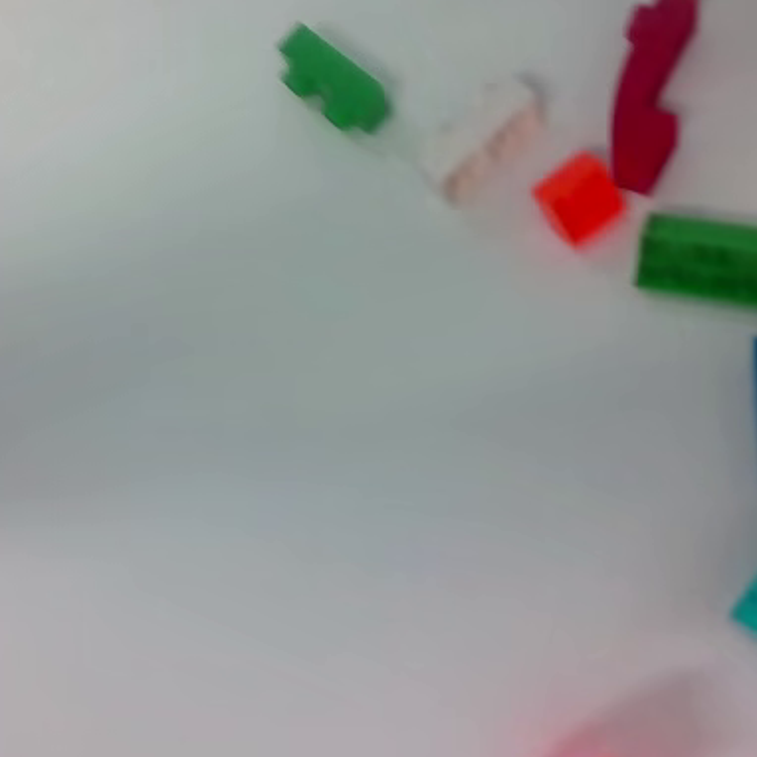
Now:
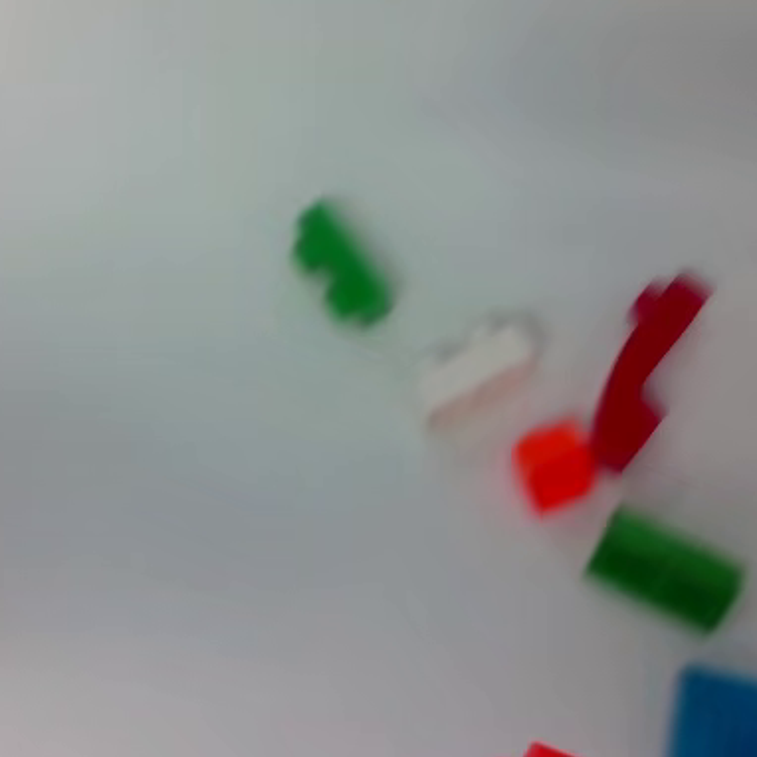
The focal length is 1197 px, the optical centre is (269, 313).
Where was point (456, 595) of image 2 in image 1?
[514, 347]
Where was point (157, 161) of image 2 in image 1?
[141, 39]
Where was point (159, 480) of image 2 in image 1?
[209, 323]
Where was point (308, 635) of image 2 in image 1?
[380, 422]
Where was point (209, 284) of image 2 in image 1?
[214, 134]
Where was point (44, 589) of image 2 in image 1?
[128, 447]
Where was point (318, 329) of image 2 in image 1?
[325, 144]
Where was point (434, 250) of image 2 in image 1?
[419, 38]
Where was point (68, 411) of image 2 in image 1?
[113, 285]
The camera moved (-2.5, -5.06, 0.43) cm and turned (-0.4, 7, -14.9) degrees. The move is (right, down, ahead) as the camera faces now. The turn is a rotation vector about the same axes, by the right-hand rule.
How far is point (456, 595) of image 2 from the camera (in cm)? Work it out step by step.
Same point in image 1: (514, 347)
Lens distortion: small
Corrected for the turn = (514, 347) rotated by (0.4, -7, 14.9) degrees = (351, 380)
Shift in y = 380 - 595 = -215 px
Pixels from centre = 380 - 313 = 67 px
Depth = (focal length × move down - pixels from centre × move ahead) / shift = (1197 × (-5.06) - 67 × 0.43) / (-215) = (-6056.82 - 28.81) / (-215) = -6085.63 / (-215) = 28.3 cm
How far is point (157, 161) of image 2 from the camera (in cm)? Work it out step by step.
Same point in image 1: (141, 39)
Lens distortion: small
Corrected for the turn = (141, 39) rotated by (0.4, -7, 14.9) degrees = (70, -18)
Shift in y = -18 - 161 = -179 px
Pixels from centre = -18 - 313 = -331 px
Depth = (focal length × move down - pixels from centre × move ahead) / shift = (1197 × (-5.06) - (-331) × 0.43) / (-179) = (-6056.82 - (-142.33)) / (-179) = -5914.49 / (-179) = 33.0 cm
